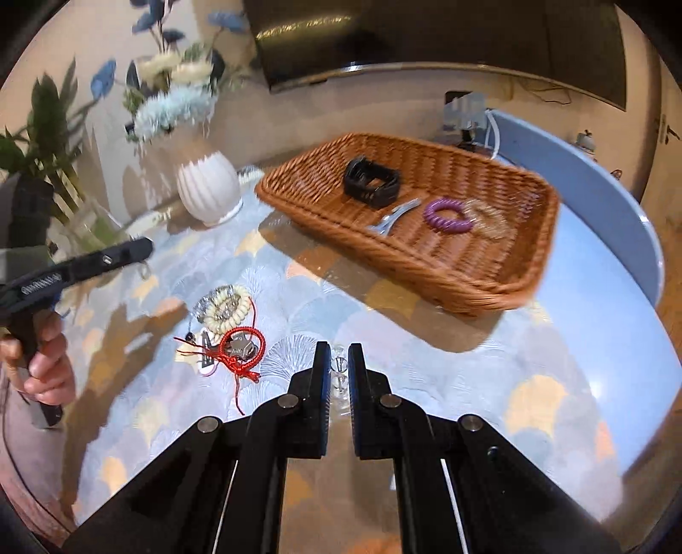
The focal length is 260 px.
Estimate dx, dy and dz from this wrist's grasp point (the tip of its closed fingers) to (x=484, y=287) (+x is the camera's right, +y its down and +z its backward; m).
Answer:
(0.081, -0.034, -0.004)

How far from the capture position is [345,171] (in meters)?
0.274

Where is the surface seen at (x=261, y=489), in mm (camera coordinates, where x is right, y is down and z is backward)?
(-18, 47, -44)

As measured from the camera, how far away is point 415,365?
178 mm

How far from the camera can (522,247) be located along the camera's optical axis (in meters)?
0.183

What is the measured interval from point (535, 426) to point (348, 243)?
193 mm

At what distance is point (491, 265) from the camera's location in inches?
7.96

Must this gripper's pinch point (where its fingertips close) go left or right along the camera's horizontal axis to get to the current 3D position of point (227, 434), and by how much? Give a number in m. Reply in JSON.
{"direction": "left", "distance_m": 0.036}

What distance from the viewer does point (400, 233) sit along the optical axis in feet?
0.794

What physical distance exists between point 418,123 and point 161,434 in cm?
61.1

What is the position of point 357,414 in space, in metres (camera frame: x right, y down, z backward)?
(0.006, 0.042, -0.077)

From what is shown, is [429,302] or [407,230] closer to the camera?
[429,302]

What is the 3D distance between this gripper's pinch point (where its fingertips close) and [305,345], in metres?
0.084

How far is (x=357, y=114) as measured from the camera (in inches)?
15.90

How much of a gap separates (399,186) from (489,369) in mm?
204

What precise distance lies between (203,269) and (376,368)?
0.819ft

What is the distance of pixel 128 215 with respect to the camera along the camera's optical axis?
0.426m

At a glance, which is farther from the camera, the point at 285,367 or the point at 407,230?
the point at 407,230

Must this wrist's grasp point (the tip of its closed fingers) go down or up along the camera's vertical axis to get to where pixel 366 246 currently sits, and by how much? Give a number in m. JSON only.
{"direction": "up", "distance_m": 0.062}

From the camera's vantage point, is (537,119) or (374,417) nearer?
(374,417)

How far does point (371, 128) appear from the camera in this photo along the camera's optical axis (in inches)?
16.90

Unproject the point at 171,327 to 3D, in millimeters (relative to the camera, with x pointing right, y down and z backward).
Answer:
(-193, 50, -252)

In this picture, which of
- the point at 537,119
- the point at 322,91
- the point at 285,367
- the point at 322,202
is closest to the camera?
the point at 285,367

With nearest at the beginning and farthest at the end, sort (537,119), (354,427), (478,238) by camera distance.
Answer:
(354,427) < (478,238) < (537,119)

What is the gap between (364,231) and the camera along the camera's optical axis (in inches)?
7.19

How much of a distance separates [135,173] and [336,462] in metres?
0.578

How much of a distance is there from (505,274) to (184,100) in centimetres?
38.4
